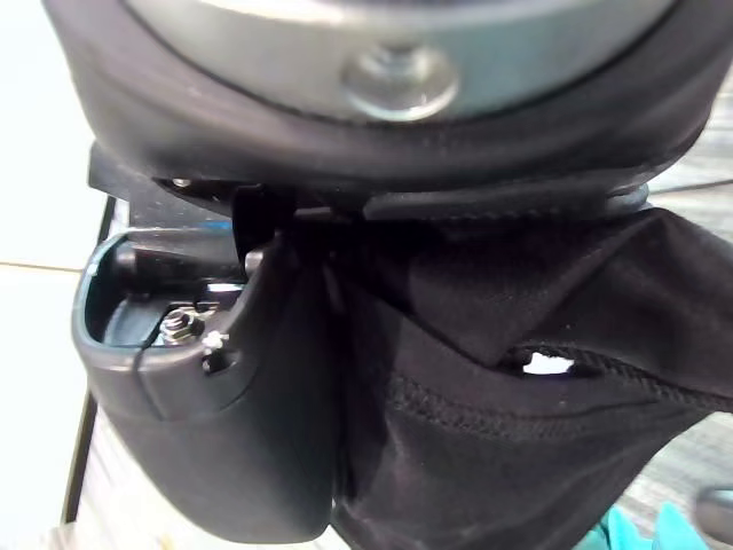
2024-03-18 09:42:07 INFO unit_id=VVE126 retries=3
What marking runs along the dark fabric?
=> Lines of stitching
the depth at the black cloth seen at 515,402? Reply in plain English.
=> I'd say 7 cm.
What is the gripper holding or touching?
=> It is touching a piece of black fabric with stitched seams.
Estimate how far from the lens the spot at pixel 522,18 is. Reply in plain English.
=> It's 4 cm away.
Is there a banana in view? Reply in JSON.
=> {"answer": "no"}
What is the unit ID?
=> The unit ID is VVE126.
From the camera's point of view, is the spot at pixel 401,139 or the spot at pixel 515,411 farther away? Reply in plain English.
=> It would be the spot at pixel 515,411.
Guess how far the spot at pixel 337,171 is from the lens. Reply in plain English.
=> Depth: 5 cm.
